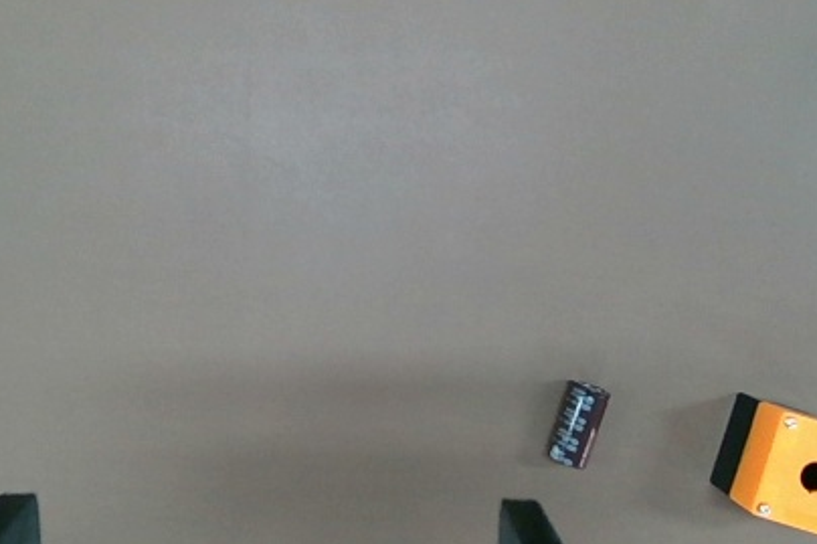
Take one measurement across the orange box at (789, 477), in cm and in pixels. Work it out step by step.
Real size: about 7.8 cm
Opposite edges: (776, 520), (809, 415)
Apparent size = sqrt((809 - 776)^2 + (520 - 415)^2) = 110 px
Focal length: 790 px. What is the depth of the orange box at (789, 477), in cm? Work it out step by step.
Distance = focal length * real size / apparent size = 790 * 7.8 / 110 = 56.0 cm
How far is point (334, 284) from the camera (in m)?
0.610
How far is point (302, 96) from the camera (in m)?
0.605
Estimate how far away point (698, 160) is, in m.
0.603
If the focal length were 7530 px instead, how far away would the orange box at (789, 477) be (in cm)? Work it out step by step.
Distance = focal length * real size / apparent size = 7530 * 7.8 / 110 = 533.9 cm
